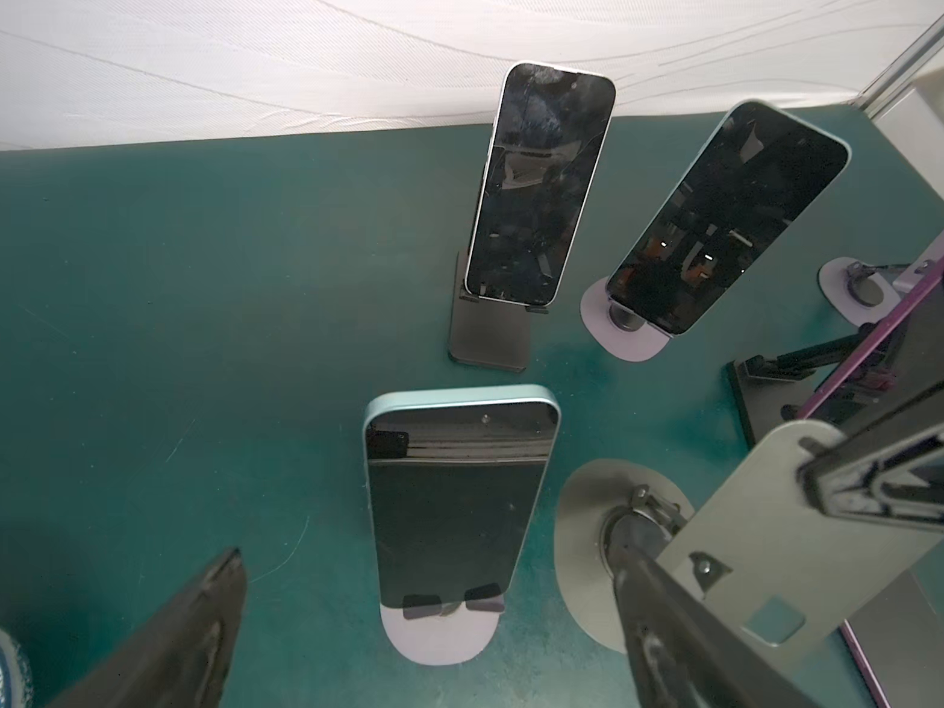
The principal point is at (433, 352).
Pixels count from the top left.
Input: The teal phone's position minus the fingertip position, in camera axes x right, y down, z forward, units of inches: what is it?
Output: (0.5, -0.6, 2.1)
